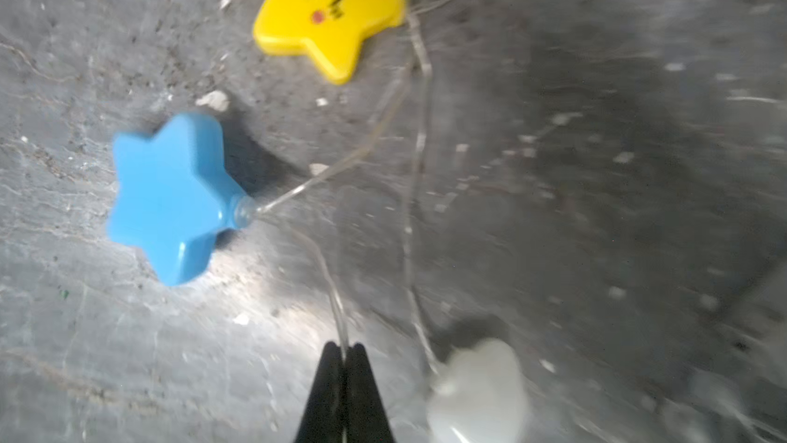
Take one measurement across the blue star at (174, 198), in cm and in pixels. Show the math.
Actual span ≈ 5.2 cm
Opposite edges: (106, 226), (230, 176)
Span in pixels = sqrt((230 - 106)^2 + (226 - 176)^2) = 134 px
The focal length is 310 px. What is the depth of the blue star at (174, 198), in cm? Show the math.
Distance from the camera = focal length * actual span / span in pixels = 310 * 5.2 / 134 = 12.0 cm
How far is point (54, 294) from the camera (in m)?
0.133
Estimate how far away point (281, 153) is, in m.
0.136
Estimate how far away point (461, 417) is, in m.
0.152
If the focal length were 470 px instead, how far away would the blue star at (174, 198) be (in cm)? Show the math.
Distance from the camera = focal length * actual span / span in pixels = 470 * 5.2 / 134 = 18.2 cm
